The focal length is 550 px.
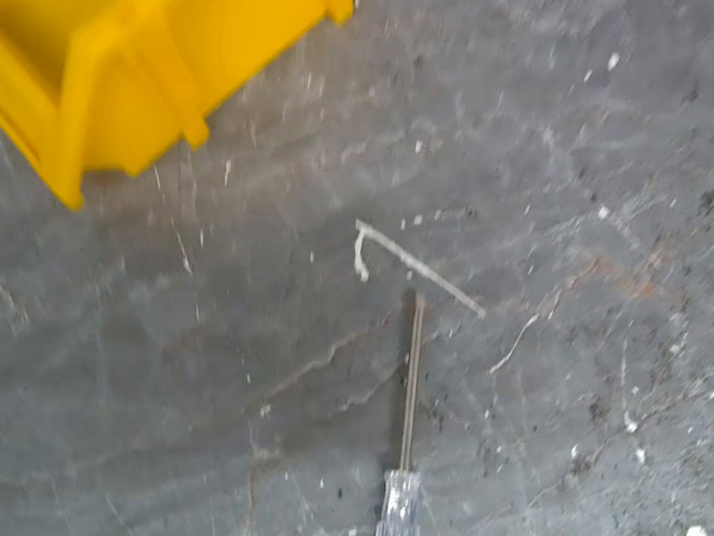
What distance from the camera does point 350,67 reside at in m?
0.276

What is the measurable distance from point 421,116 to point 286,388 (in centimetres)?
13.5

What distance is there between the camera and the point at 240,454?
227mm

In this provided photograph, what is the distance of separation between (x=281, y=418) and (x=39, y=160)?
13.0cm

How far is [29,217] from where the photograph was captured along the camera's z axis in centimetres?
25.9

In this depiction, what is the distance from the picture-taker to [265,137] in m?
0.267

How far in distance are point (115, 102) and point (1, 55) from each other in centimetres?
5.3

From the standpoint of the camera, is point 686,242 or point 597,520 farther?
point 686,242

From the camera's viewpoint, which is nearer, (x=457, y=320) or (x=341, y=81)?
(x=457, y=320)

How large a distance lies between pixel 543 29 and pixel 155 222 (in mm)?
207

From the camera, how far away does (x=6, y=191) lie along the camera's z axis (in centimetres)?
26.3

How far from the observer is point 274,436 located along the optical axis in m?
0.229

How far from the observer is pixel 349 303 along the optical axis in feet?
0.798

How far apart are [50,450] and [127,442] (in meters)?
0.030

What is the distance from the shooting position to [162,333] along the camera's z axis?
0.796 ft

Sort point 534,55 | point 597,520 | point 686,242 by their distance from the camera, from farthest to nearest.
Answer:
point 534,55 → point 686,242 → point 597,520

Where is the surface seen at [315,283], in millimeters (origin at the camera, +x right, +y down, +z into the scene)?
(-17, 7, 247)

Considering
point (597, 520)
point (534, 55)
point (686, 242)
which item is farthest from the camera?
point (534, 55)

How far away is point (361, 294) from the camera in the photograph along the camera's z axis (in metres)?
0.244

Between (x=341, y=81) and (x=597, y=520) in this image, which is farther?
(x=341, y=81)

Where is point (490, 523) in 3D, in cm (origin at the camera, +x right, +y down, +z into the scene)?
(5.6, 10.0, 21.4)

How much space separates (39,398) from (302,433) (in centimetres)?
10.7

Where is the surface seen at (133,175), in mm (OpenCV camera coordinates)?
(-96, -37, 262)
